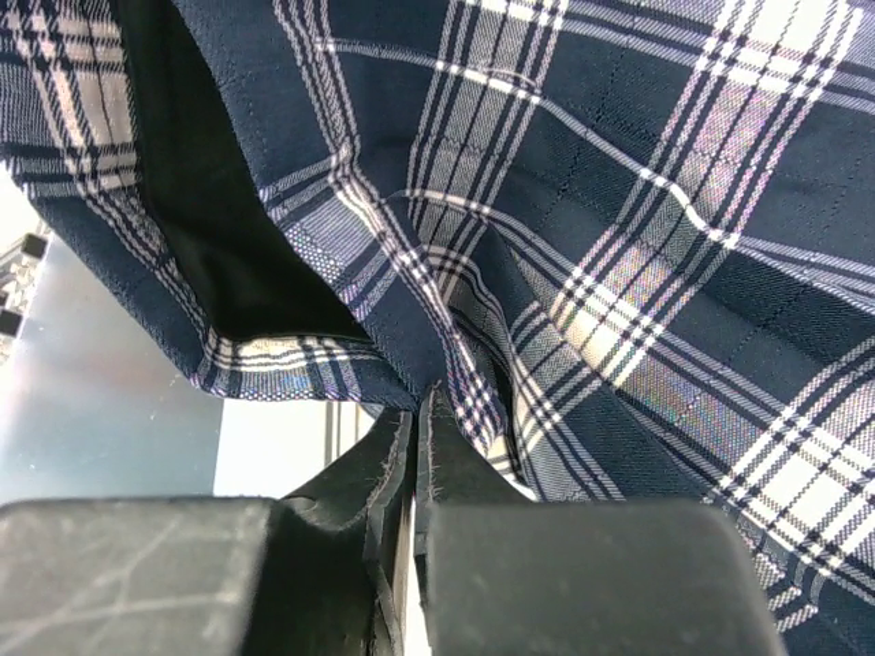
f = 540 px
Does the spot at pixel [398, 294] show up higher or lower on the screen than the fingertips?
higher
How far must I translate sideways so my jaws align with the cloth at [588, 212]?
right by 2.3 in
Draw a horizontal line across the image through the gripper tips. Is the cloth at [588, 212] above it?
yes
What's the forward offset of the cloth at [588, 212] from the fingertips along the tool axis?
2.9 in
